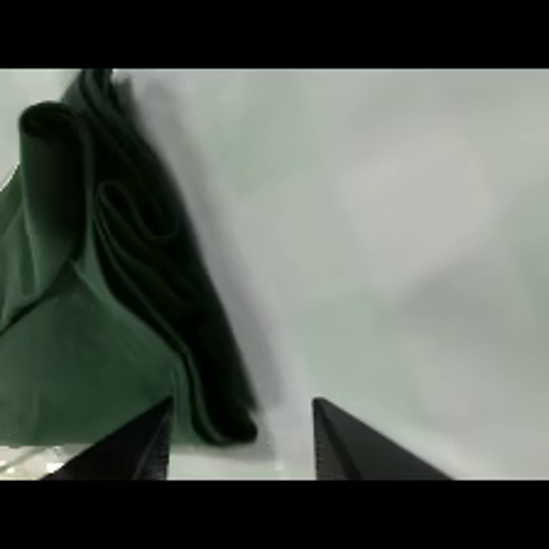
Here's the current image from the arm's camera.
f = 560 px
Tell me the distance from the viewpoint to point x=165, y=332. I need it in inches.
~8.8 in

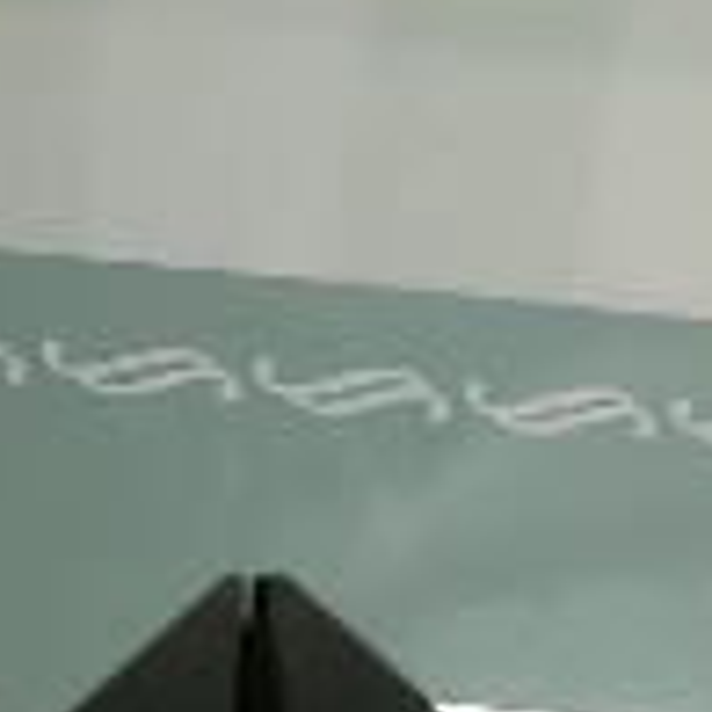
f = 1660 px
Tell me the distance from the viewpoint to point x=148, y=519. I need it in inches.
~12.0 in

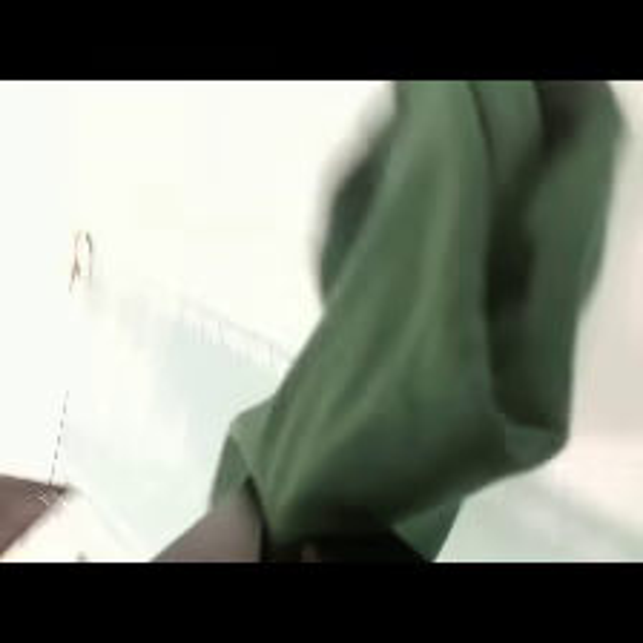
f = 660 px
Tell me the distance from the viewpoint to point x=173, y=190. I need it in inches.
~24.5 in

